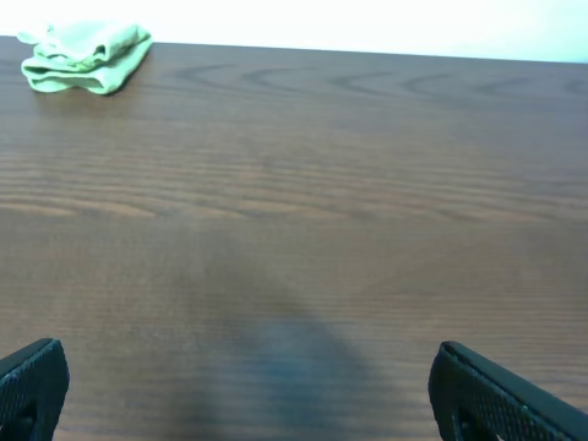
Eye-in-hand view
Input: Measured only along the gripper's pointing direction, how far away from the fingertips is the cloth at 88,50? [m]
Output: ~0.397 m
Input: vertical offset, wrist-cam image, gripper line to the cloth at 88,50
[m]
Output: up: 0.050 m
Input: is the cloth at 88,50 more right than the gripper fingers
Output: no
